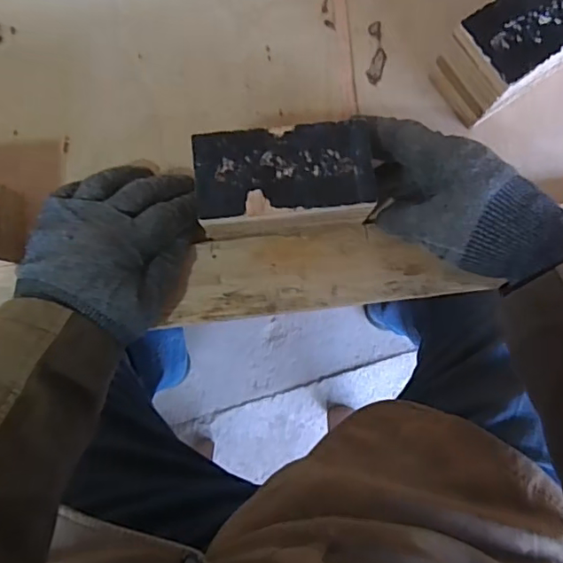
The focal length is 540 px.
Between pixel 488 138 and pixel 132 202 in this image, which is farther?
pixel 488 138

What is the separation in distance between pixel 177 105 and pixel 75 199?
4.73 inches

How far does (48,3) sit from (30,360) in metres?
0.32

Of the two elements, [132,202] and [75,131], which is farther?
[75,131]

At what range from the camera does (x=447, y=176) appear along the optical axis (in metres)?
0.34

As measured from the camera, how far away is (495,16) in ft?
1.17

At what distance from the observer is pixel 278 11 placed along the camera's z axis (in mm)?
449

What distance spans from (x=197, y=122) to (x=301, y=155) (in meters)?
0.13

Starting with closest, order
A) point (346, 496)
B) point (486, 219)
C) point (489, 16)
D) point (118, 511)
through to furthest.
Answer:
point (486, 219)
point (489, 16)
point (346, 496)
point (118, 511)

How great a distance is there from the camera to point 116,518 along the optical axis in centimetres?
47.6

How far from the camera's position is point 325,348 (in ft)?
3.41

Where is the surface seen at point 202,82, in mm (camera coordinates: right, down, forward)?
(-67, -170, 446)

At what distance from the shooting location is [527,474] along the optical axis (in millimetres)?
453

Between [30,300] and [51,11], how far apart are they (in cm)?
26.4

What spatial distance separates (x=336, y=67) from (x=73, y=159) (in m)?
0.23

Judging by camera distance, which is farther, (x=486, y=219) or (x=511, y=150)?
(x=511, y=150)

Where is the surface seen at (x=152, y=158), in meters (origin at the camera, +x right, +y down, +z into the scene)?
(-0.105, -0.102, 0.433)

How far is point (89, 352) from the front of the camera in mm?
358

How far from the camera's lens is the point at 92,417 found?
1.229 ft

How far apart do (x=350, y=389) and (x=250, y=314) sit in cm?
65.7

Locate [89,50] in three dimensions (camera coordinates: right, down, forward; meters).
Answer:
(-0.163, -0.199, 0.449)

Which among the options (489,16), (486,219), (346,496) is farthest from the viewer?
(346,496)

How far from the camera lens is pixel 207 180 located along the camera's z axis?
0.35 metres
